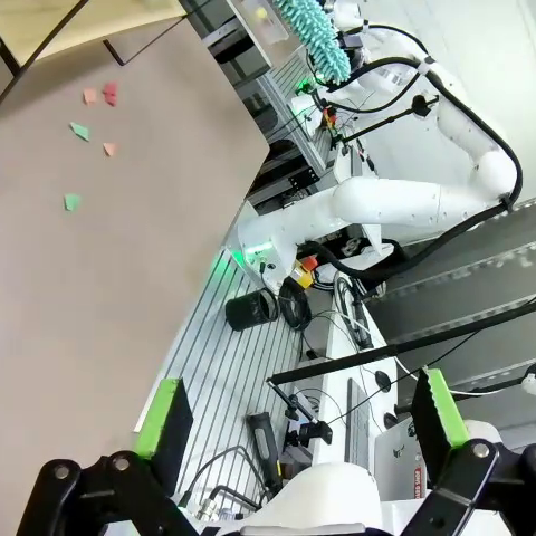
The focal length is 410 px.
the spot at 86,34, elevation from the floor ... 15.9 centimetres
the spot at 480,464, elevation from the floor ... 40.4 centimetres
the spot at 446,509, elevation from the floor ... 39.6 centimetres
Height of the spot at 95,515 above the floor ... 30.9 centimetres
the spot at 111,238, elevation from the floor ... 0.0 centimetres
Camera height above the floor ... 41.1 centimetres
